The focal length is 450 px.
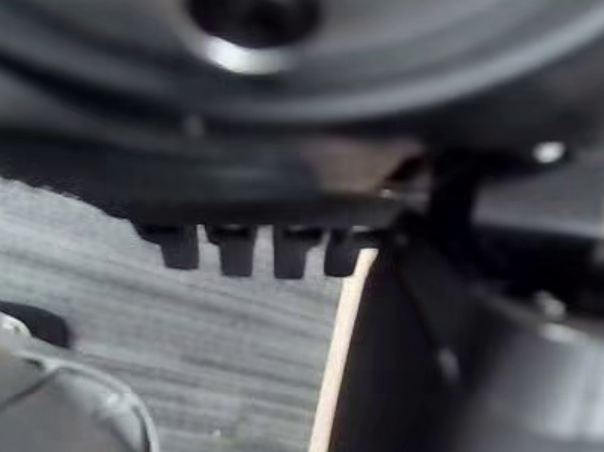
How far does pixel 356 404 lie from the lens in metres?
0.059

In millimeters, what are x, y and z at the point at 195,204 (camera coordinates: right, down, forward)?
(-15, -3, 65)

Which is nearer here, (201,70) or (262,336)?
(201,70)

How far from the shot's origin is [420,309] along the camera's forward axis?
5.2cm

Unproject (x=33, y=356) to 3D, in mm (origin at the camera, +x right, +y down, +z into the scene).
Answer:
(-108, 52, 169)

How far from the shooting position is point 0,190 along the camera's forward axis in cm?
49.7

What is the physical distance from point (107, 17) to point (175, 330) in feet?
1.843

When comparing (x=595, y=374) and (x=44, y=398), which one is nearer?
(x=595, y=374)

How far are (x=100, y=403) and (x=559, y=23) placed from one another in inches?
3.54

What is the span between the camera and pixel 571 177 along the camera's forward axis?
0.055 metres

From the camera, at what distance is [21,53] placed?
0.045m

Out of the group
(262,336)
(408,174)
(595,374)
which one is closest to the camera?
(595,374)

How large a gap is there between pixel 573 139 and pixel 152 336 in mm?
563

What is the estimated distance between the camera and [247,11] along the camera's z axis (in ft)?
0.149

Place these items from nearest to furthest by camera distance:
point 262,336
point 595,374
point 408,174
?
point 595,374
point 408,174
point 262,336

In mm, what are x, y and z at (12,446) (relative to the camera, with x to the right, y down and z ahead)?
(-40, 30, 56)

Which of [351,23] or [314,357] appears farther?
[314,357]

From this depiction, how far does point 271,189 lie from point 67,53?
2.7 cm

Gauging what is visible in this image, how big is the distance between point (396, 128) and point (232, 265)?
0.086 meters

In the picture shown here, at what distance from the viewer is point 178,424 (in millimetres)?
549

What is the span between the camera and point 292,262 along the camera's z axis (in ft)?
0.410

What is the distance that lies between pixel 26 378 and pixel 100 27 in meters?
0.059

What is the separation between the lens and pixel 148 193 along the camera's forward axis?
62 mm
